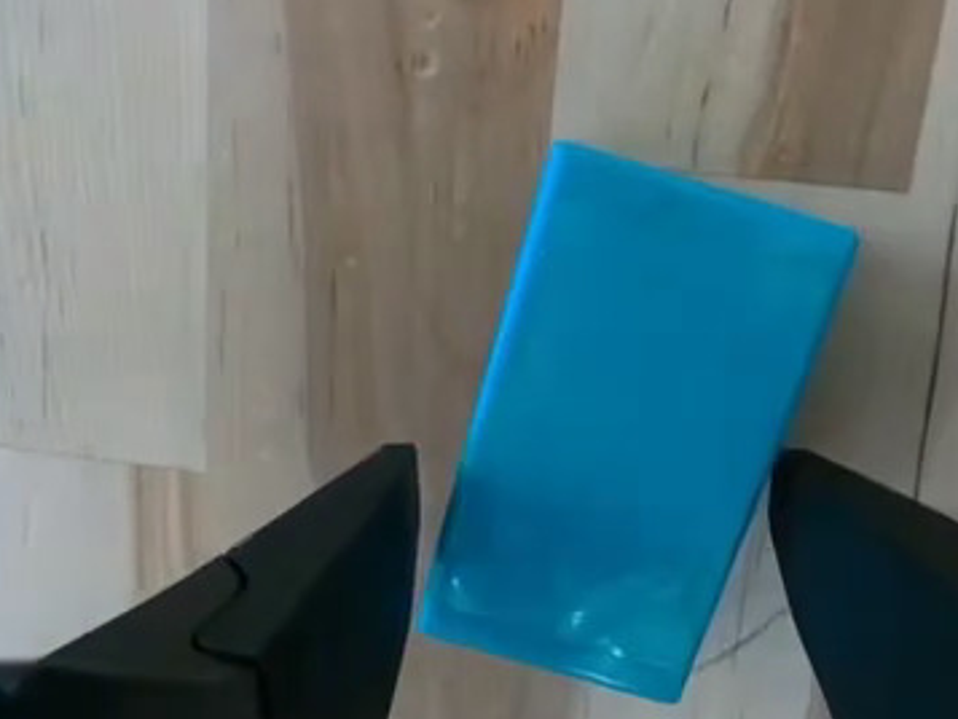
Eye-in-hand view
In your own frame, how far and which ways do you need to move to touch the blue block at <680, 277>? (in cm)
0.7 cm right, 3.1 cm up, 0.8 cm back
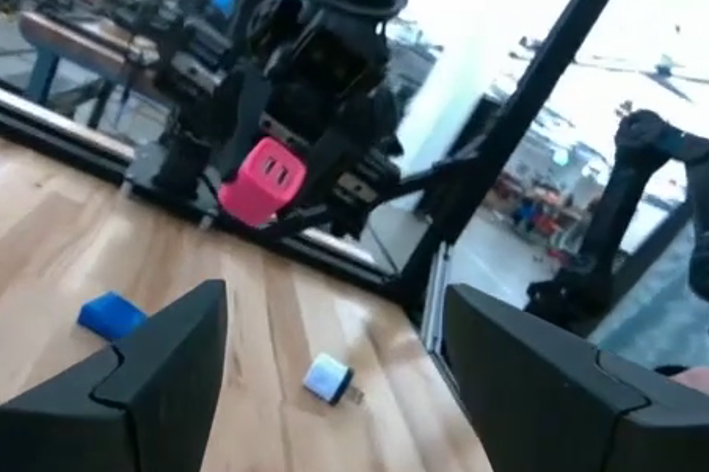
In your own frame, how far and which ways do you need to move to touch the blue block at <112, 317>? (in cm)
13.9 cm left, 13.6 cm down, 22.7 cm forward
